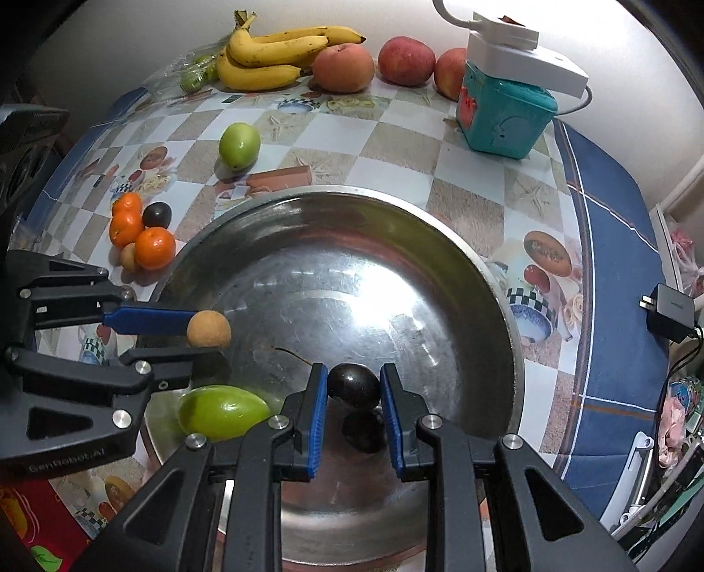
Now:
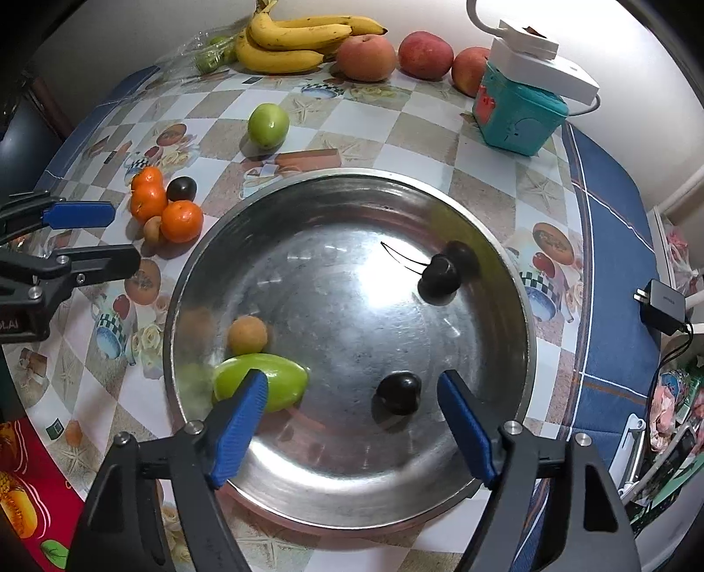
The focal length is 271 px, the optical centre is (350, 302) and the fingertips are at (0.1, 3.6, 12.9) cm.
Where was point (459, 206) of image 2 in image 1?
[432, 218]
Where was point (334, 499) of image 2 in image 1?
[299, 533]
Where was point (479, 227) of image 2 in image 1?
[454, 241]
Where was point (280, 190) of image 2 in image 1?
[242, 215]
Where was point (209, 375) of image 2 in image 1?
[177, 406]
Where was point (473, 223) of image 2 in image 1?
[448, 237]
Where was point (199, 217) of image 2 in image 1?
[171, 244]
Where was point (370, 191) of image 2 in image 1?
[336, 209]
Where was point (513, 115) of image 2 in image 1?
[497, 115]
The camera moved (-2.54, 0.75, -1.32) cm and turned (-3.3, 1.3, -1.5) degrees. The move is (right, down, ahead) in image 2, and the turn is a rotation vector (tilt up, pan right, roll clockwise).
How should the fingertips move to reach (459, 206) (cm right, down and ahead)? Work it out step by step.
Match in image 1: (432, 218)
Lens distortion: too large to triangulate
Estimated depth ≈ 16.6 cm
Right of the camera ≈ 7.4 cm
Down from the camera ≈ -6.6 cm
From the fingertips = (right, down, depth) − fingertips = (7.4, -6.6, 16.6) − (0.1, 3.6, 12.9) = (7.3, -10.2, 3.7) cm
If I closed now, would that point be between the fingertips? no
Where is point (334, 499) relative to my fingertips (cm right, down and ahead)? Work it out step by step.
Match in image 1: (299, 533)
Lens distortion: too large to triangulate
Estimated depth ≈ 13.8 cm
Right of the camera ≈ -1.0 cm
Down from the camera ≈ 12.5 cm
From the fingertips = (right, down, depth) − fingertips = (-1.0, 12.5, 13.8) − (0.1, 3.6, 12.9) = (-1.1, 8.9, 0.9) cm
If I closed now, would that point be between the fingertips? no
